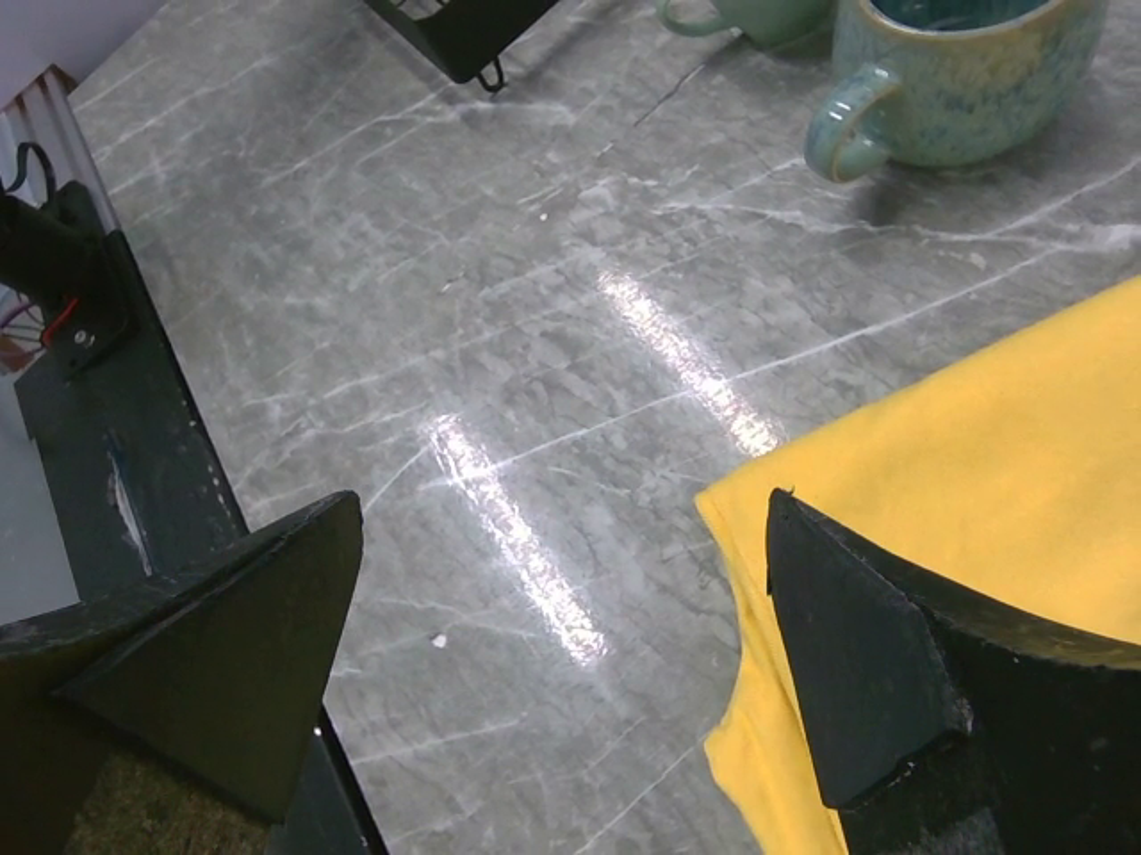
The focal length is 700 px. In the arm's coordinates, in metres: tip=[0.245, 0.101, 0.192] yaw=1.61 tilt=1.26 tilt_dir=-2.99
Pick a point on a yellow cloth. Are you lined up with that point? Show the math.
Yellow cloth: pixel (992, 472)
Going straight down, the gripper lands at: (713, 605)
Error right in the image ~ 0.114 m
Error up in the image ~ 0.042 m
Image right, in the arm's axes = (cos(yaw), sin(yaw)) = (cos(1.61), sin(1.61)) = (-0.039, 0.999)
Image up, in the arm's axes = (-sin(yaw), cos(yaw)) = (-0.999, -0.039)
Move = error right * image right + error up * image up = 0.114 * (-0.039, 0.999) + 0.042 * (-0.999, -0.039) = (-0.046, 0.112) m
Target = tip + move = (0.245, 0.101) + (-0.046, 0.112) = (0.199, 0.213) m
Distance to move = sqrt((-0.046)**2 + 0.112**2) = 0.121 m
Lined up (within 0.02 m)? 0.121 >= 0.02, so no
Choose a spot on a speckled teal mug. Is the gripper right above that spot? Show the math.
Speckled teal mug: pixel (952, 81)
Going straight down, the gripper lands at: (713, 605)
Error right in the image ~ 0.122 m
Error up in the image ~ 0.192 m
Image right, in the arm's axes = (cos(yaw), sin(yaw)) = (cos(1.61), sin(1.61)) = (-0.039, 0.999)
Image up, in the arm's axes = (-sin(yaw), cos(yaw)) = (-0.999, -0.039)
Move = error right * image right + error up * image up = 0.122 * (-0.039, 0.999) + 0.192 * (-0.999, -0.039) = (-0.197, 0.114) m
Target = tip + move = (0.245, 0.101) + (-0.197, 0.114) = (0.048, 0.215) m
Distance to move = sqrt((-0.197)**2 + 0.114**2) = 0.228 m
Lined up (within 0.02 m)? 0.228 >= 0.02, so no
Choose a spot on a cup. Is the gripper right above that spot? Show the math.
Cup: pixel (771, 31)
Going straight down, the gripper lands at: (713, 605)
Error right in the image ~ 0.056 m
Error up in the image ~ 0.301 m
Image right, in the arm's axes = (cos(yaw), sin(yaw)) = (cos(1.61), sin(1.61)) = (-0.039, 0.999)
Image up, in the arm's axes = (-sin(yaw), cos(yaw)) = (-0.999, -0.039)
Move = error right * image right + error up * image up = 0.056 * (-0.039, 0.999) + 0.301 * (-0.999, -0.039) = (-0.303, 0.044) m
Target = tip + move = (0.245, 0.101) + (-0.303, 0.044) = (-0.058, 0.145) m
Distance to move = sqrt((-0.303)**2 + 0.044**2) = 0.306 m
Lined up (within 0.02 m)? 0.306 >= 0.02, so no
